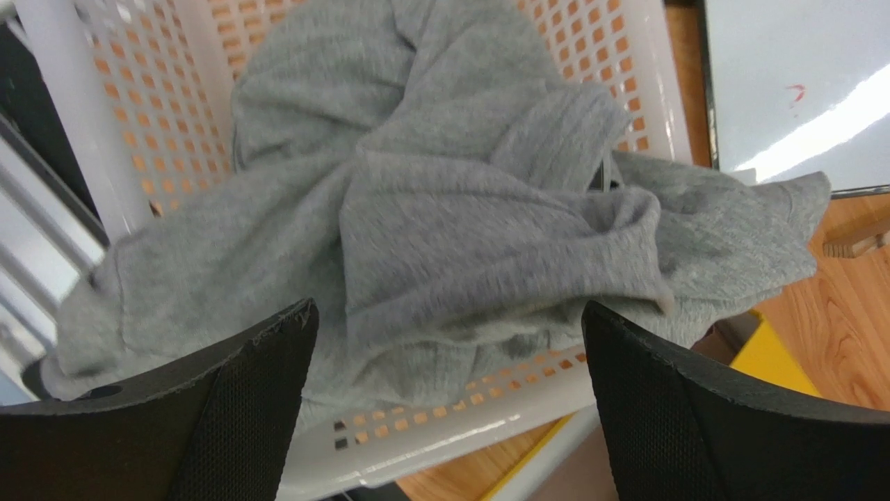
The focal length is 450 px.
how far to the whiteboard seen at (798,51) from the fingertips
0.311 metres.
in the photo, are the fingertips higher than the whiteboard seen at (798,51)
No.
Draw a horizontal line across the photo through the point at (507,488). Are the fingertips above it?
Yes.
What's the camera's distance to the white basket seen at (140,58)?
0.217 metres, roughly.
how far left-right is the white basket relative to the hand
Something like 0.151 metres to the left.
